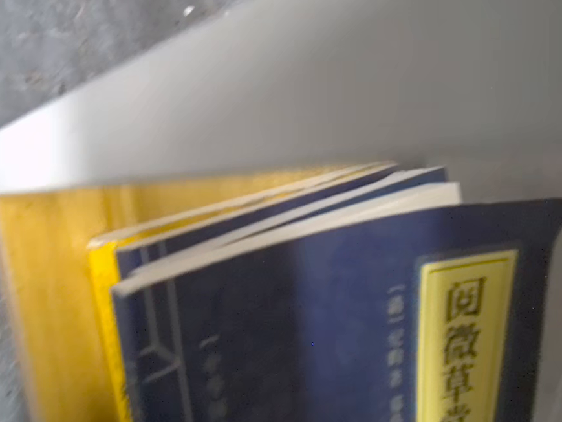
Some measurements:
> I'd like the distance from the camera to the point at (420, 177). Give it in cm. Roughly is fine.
15
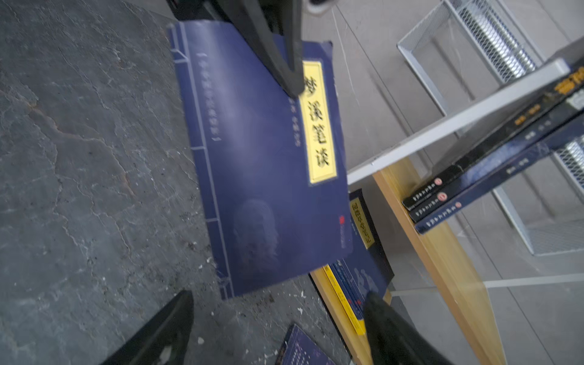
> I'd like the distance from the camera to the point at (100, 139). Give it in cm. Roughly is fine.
26
